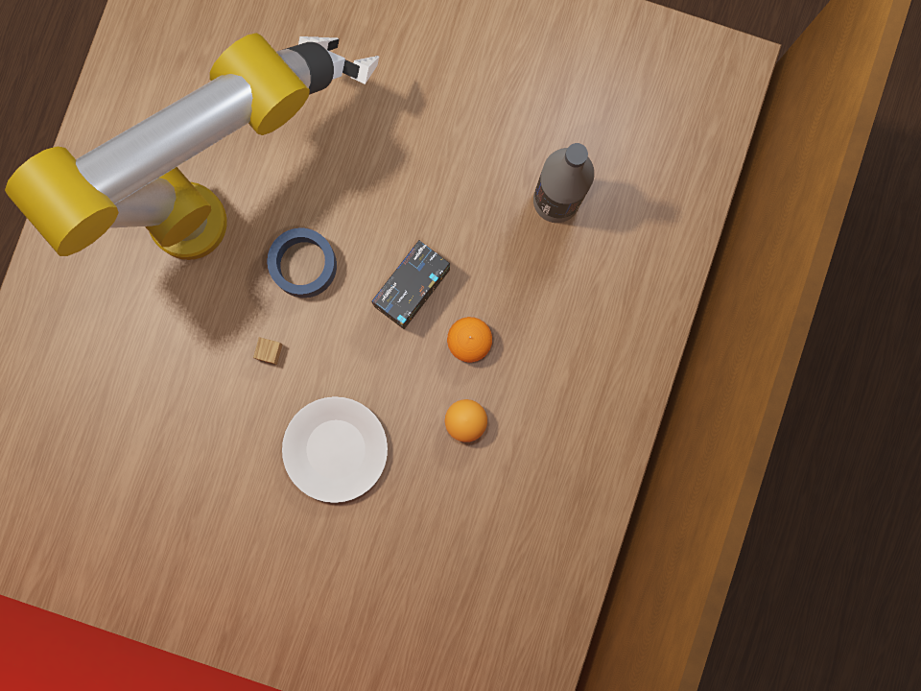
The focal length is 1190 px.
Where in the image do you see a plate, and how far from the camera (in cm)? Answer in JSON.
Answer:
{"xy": [334, 449], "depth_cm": 187.9}

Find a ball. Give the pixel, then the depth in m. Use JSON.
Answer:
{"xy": [465, 420], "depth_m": 1.822}

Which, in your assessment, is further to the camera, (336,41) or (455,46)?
(455,46)

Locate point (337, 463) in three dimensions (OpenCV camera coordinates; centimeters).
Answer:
(-19.4, 18.5, 187.7)

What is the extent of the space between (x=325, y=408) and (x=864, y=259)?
1.398 meters

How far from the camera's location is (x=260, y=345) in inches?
73.29

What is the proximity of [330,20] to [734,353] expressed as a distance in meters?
0.860

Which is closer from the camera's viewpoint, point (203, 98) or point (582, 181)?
point (203, 98)

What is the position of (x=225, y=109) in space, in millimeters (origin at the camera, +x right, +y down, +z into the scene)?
(-305, -307, 1552)

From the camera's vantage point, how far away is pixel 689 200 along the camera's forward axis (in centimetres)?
192.4

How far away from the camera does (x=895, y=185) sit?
105.48 inches

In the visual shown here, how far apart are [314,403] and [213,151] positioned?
441 millimetres

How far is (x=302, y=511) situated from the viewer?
1874mm

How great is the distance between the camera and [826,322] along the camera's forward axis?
2651mm

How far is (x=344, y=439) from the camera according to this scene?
188.0cm

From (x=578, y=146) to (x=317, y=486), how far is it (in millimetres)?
669

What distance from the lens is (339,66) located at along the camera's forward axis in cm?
173.1

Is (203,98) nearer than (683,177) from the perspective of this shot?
Yes

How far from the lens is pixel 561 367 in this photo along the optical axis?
1898 millimetres
